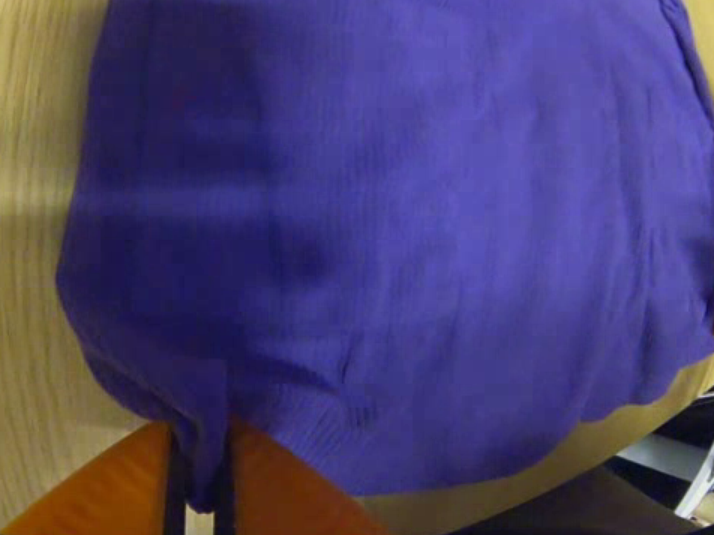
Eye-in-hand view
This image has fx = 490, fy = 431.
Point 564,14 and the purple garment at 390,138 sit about 16 cm from each other.
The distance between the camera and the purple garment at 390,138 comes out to 17 cm.
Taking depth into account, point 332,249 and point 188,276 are 5 cm apart.
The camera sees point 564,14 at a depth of 21 cm.
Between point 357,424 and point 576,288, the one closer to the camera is point 357,424.
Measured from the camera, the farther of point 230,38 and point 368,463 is point 368,463.
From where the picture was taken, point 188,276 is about 14 cm away.
